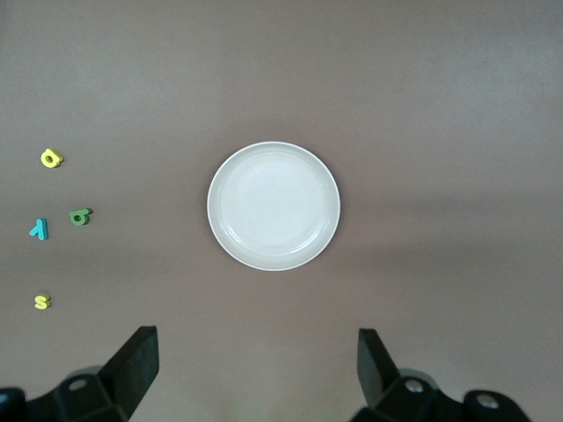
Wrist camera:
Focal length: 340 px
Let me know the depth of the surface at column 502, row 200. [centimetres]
roughly 52.2 centimetres
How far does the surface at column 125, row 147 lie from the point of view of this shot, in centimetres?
roughly 51.4 centimetres
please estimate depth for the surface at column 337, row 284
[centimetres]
roughly 56.0 centimetres
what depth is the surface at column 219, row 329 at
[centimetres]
roughly 58.5 centimetres
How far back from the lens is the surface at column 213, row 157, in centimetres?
roughly 51.6 centimetres
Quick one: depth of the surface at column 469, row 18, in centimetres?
roughly 46.5 centimetres
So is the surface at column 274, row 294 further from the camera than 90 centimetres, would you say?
no
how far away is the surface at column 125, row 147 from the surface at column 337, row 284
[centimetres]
roughly 39.7 centimetres
